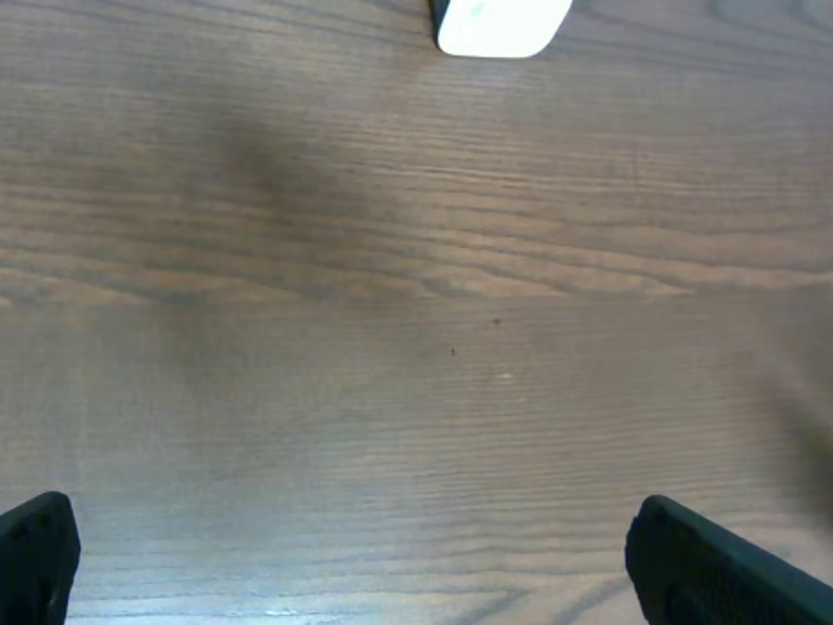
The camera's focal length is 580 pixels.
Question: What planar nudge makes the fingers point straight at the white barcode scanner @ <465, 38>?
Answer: right by 0.082 m, up by 0.073 m

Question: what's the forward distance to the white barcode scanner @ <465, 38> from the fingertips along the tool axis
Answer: around 0.389 m

